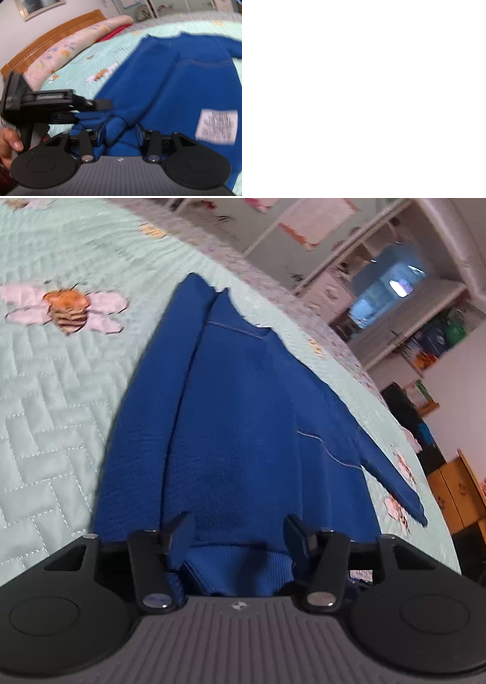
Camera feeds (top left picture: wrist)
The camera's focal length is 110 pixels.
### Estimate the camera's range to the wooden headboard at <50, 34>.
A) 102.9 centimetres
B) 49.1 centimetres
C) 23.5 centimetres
A) 102.9 centimetres

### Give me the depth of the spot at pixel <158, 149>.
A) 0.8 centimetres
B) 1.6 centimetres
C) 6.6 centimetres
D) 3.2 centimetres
C) 6.6 centimetres

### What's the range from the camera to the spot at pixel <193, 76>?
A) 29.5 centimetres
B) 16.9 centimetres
B) 16.9 centimetres

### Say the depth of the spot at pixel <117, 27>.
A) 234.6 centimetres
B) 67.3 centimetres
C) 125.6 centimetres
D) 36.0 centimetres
C) 125.6 centimetres

